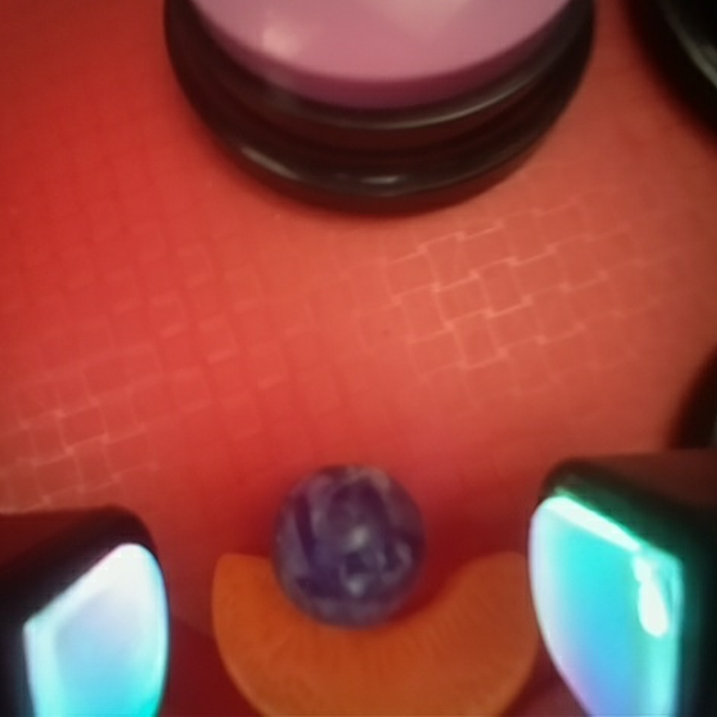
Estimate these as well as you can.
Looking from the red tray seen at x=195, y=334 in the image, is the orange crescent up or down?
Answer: down
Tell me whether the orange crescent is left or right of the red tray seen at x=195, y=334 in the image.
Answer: right
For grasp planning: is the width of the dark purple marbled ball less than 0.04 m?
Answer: yes
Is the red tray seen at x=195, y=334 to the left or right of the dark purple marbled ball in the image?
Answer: left
